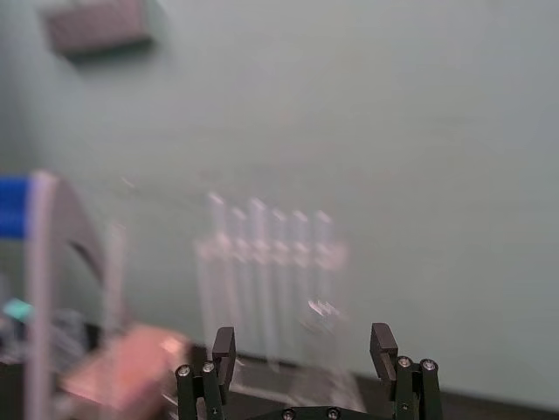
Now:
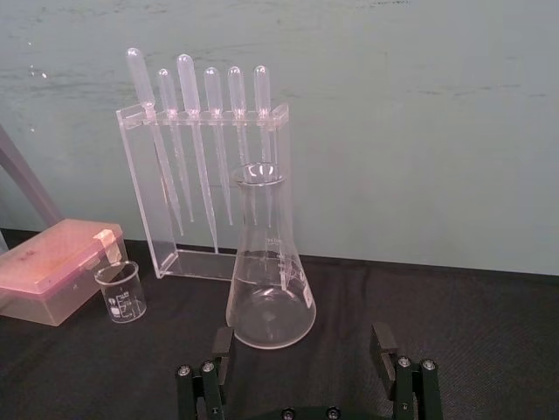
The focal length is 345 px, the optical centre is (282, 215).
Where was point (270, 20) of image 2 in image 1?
[326, 148]
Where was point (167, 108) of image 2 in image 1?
[240, 244]
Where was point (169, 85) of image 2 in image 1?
[244, 225]
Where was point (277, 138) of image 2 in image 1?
[337, 280]
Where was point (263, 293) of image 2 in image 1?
hidden
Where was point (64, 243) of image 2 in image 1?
[135, 353]
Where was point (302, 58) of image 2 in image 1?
[354, 180]
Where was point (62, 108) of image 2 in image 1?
[139, 208]
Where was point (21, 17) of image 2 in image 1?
[121, 139]
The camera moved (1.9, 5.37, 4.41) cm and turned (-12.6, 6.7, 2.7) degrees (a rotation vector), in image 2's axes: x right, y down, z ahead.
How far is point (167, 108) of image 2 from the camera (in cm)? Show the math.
Match in image 1: (240, 244)
Lens distortion: small
Corrected for the turn = (240, 244) rotated by (12.6, -6.7, -2.7) degrees = (197, 171)
Shift in y = 171 - 108 = 63 px
Pixels from centre = 171 - 215 = -44 px
Depth = (focal length × move down - pixels from centre × move ahead) / shift = (345 × 5.37 - (-44) × 4.41) / 63 = (1852.65 - (-194.04)) / 63 = 2046.69 / 63 = 32.5 cm
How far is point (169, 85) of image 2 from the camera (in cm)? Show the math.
Match in image 1: (244, 225)
Lens distortion: small
Corrected for the turn = (244, 225) rotated by (12.6, -6.7, -2.7) degrees = (200, 151)
Shift in y = 151 - 85 = 66 px
Pixels from centre = 151 - 215 = -64 px
Depth = (focal length × move down - pixels from centre × move ahead) / shift = (345 × 5.37 - (-64) × 4.41) / 66 = (1852.65 - (-282.24)) / 66 = 2134.89 / 66 = 32.3 cm
